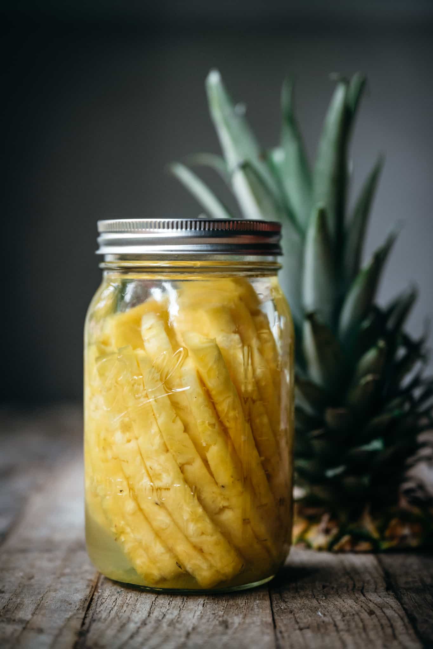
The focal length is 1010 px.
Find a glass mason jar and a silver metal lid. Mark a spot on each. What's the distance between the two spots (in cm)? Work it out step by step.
Glass mason jar: at (188, 406), depth ≈ 46.5 cm
Silver metal lid: at (189, 237), depth ≈ 47.3 cm
Difference across the image ≈ 7.8 cm
Depth difference = 47.3 − 46.5 = 0.8 cm
Straight-line distance = √(difference across the image² + depth difference²) = √(7.8² + 0.8²) = 7.8 cm
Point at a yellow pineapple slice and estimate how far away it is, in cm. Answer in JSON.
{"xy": [207, 440], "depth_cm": 46.3}
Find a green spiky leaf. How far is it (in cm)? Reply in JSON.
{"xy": [332, 163], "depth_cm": 58.3}
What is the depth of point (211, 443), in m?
0.463
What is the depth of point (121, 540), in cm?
48.3
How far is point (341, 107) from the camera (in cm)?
57.5
